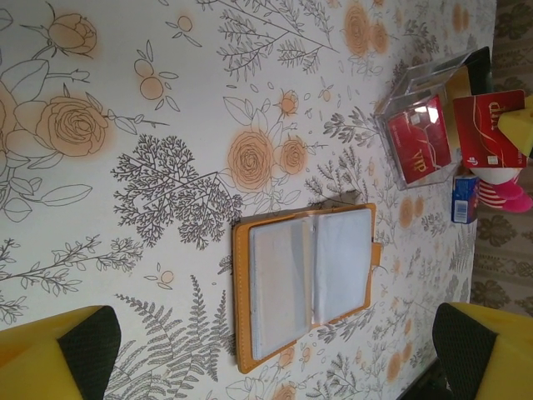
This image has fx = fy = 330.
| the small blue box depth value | 506 mm. |
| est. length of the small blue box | 77 mm. |
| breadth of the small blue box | 40 mm. |
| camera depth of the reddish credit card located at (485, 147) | 315 mm. |
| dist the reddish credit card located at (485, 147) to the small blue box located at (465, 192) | 218 mm. |
